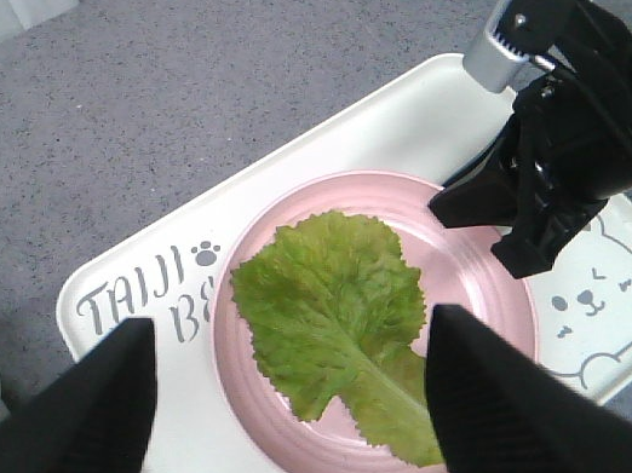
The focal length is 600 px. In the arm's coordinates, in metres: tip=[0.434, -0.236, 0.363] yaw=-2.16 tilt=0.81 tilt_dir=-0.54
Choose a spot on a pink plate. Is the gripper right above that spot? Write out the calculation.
Pink plate: pixel (322, 454)
Going straight down, the gripper lands at: (297, 435)
Error right in the picture ≈ 0.017 m
Error up in the picture ≈ -0.011 m
Picture right, in the arm's axes = (cos(yaw), sin(yaw)) = (cos(-2.16), sin(-2.16)) = (-0.556, -0.831)
Picture up, in the arm's axes = (-sin(yaw), cos(yaw)) = (0.831, -0.556)
Move = error right * picture right + error up * picture up = 0.017 * (-0.556, -0.831) + (-0.011) * (0.831, -0.556) = (-0.019, -0.008) m
New position = tip + move = (0.434, -0.236) + (-0.019, -0.008) = (0.415, -0.244) m
Distance to move = sqrt((-0.019)^2 + (-0.008)^2) = 0.021 m
Lined up (within 0.02 m)? 0.021 >= 0.02, so no
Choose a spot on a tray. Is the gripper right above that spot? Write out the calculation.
Tray: pixel (613, 303)
Going straight down, the gripper lands at: (297, 435)
Error right in the picture ≈ 0.212 m
Error up in the picture ≈ 0.084 m
Picture right, in the arm's axes = (cos(yaw), sin(yaw)) = (cos(-2.16), sin(-2.16)) = (-0.556, -0.831)
Picture up, in the arm's axes = (-sin(yaw), cos(yaw)) = (0.831, -0.556)
Move = error right * picture right + error up * picture up = 0.212 * (-0.556, -0.831) + 0.084 * (0.831, -0.556) = (-0.048, -0.223) m
New position = tip + move = (0.434, -0.236) + (-0.048, -0.223) = (0.386, -0.459) m
Distance to move = sqrt((-0.048)^2 + (-0.223)^2) = 0.228 m
Lined up (within 0.02 m)? 0.228 >= 0.02, so no
